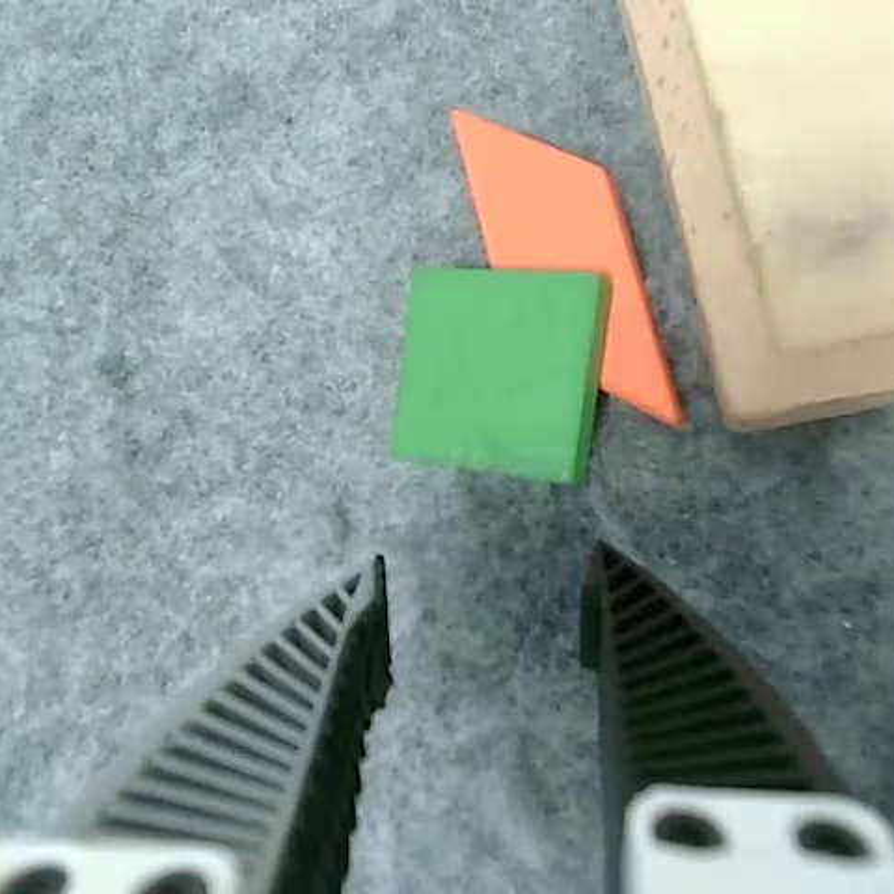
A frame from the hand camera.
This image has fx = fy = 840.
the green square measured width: 3.4 centimeters.
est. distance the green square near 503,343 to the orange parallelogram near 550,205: 3.0 centimeters.
